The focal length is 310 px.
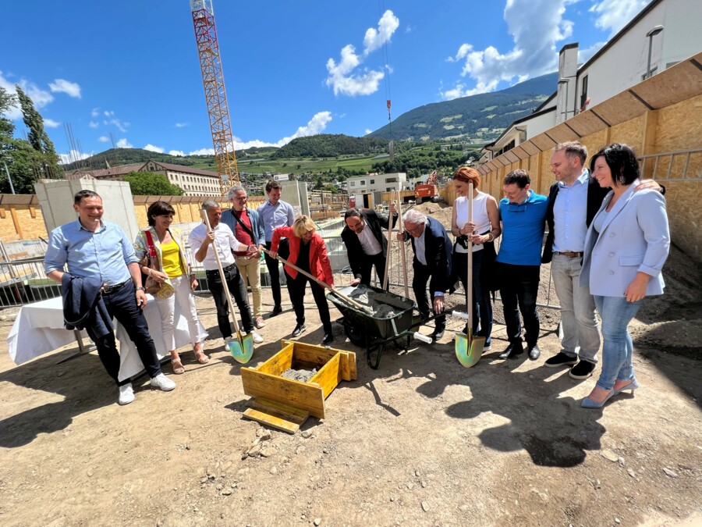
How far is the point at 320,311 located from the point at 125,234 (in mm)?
2279

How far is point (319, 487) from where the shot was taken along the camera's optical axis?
2.09 meters

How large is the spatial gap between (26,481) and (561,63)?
29690 mm

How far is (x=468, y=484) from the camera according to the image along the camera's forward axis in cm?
202

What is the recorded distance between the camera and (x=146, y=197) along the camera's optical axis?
64.2ft

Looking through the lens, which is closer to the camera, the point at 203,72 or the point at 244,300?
the point at 244,300

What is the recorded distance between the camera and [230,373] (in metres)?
3.62

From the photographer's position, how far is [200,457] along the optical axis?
241 centimetres

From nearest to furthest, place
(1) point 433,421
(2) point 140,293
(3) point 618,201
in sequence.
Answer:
(3) point 618,201 → (1) point 433,421 → (2) point 140,293

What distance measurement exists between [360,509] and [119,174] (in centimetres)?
8080

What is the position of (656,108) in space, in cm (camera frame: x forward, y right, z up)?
(580, 565, 287)

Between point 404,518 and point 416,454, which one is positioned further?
point 416,454

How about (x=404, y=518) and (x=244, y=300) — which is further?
(x=244, y=300)

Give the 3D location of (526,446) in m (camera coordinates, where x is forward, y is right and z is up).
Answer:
(2.27, 1.27, -1.32)

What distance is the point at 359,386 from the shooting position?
3182 millimetres

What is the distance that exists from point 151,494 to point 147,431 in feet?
2.52

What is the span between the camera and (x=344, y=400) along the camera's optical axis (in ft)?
9.75

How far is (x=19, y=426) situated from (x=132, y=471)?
163 centimetres

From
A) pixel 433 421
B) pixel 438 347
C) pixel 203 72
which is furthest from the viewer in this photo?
pixel 203 72

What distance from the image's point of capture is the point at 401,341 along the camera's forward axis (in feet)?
12.7

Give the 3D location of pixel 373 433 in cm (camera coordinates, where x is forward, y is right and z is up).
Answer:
(252, 18, -137)

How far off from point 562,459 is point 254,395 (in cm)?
252

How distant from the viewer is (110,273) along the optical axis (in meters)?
2.93
